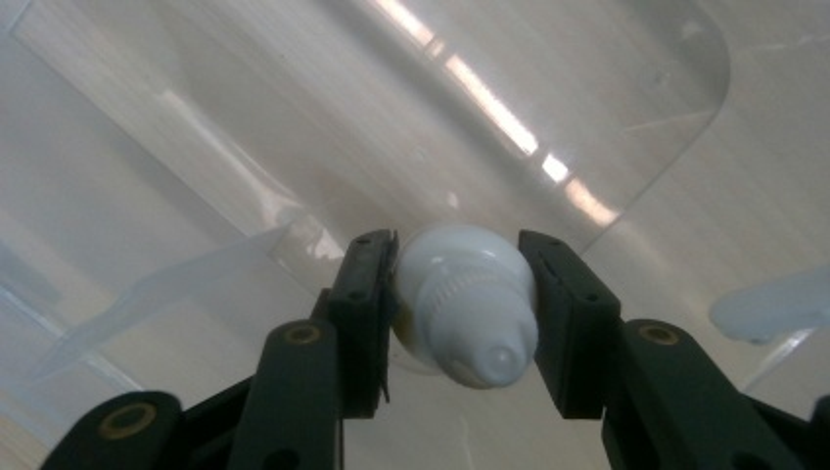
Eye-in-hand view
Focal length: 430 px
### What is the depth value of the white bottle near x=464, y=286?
Roughly 75 mm.

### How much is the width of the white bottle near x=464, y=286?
Roughly 25 mm.

